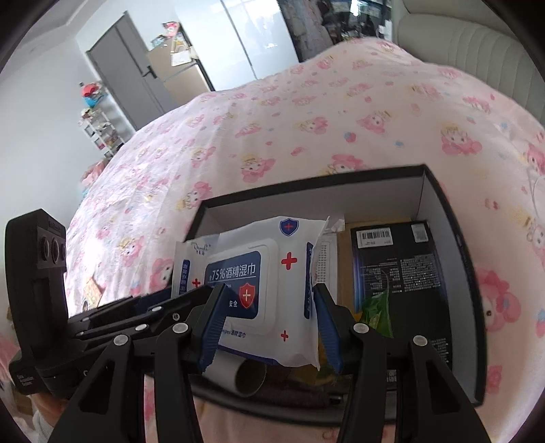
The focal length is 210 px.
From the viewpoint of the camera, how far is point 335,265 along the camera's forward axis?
0.731 feet

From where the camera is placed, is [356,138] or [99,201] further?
[99,201]

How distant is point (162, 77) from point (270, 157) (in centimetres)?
194.3

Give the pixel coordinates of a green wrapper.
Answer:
[378, 310]

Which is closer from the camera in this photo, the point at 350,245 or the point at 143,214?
the point at 350,245

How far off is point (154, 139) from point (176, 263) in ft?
3.134

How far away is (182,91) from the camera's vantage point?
157.5 cm

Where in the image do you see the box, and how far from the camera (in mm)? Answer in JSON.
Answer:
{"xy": [439, 208], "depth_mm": 159}

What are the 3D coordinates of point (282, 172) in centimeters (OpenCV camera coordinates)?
(2.5, -11.8, 40.1)

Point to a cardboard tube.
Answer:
[242, 375]

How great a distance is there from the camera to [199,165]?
0.517m

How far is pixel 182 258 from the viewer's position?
0.571ft

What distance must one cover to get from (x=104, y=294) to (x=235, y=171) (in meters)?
0.423

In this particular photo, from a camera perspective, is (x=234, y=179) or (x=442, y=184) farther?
(x=234, y=179)

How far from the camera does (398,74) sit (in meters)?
0.397

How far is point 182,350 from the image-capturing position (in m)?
0.064

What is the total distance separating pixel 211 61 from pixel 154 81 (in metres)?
1.060

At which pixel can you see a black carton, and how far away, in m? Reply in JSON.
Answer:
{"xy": [401, 272], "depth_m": 0.184}

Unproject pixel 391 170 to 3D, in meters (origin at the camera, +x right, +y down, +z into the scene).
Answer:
(0.132, -0.068, 0.193)

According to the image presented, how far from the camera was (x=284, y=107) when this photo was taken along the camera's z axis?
600 millimetres

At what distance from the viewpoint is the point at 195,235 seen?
0.262m
